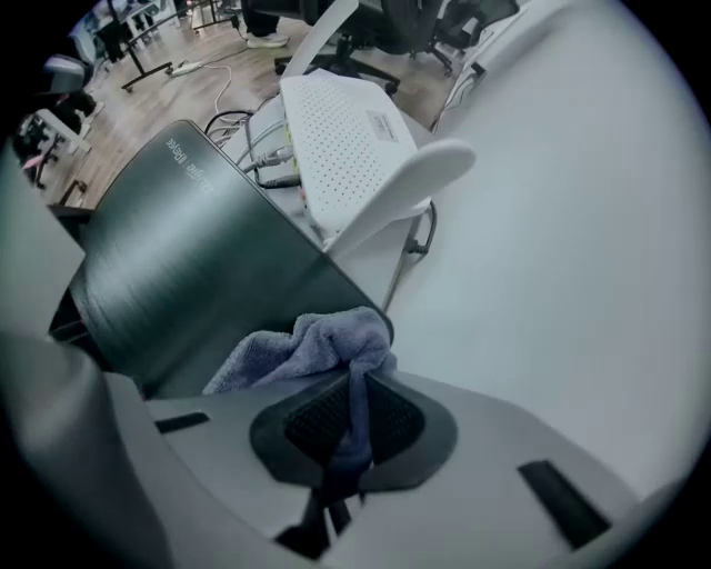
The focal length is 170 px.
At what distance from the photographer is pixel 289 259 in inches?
3.61

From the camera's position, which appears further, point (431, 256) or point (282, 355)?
point (431, 256)

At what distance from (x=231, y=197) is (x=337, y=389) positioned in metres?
0.128

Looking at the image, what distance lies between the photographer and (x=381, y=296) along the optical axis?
0.568ft

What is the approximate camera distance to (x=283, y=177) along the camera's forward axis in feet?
0.362

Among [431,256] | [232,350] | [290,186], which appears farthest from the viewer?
[431,256]

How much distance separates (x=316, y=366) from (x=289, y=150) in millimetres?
162

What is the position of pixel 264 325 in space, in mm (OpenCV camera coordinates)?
(-55, 24, 88)

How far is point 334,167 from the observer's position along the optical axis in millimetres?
113

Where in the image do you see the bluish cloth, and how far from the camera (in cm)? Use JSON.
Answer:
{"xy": [301, 345], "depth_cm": 10.2}

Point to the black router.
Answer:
(177, 267)

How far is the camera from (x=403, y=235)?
0.180 meters

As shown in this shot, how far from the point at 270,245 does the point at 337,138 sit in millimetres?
106

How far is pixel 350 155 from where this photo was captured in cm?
11.6

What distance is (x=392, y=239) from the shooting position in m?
0.174

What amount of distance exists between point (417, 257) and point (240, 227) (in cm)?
21.2

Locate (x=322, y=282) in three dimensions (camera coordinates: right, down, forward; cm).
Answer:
(-2.2, -0.1, 9.8)

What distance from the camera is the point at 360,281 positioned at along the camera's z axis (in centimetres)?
16.3

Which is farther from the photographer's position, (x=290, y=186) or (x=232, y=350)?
(x=290, y=186)
